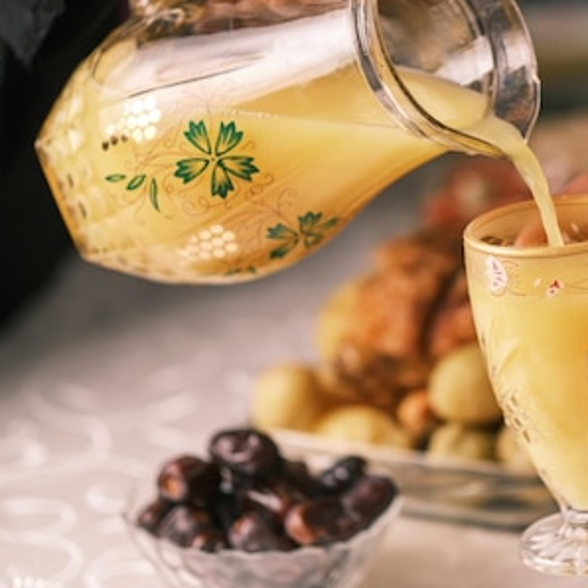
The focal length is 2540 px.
At what distance from the camera does the hand pouring pitcher located at (281, 101) appear? [inches]
Approx. 41.0 in.
How much distance separates the camera from the juice glass located at (555, 369)? [inches]
Approx. 40.9 in.
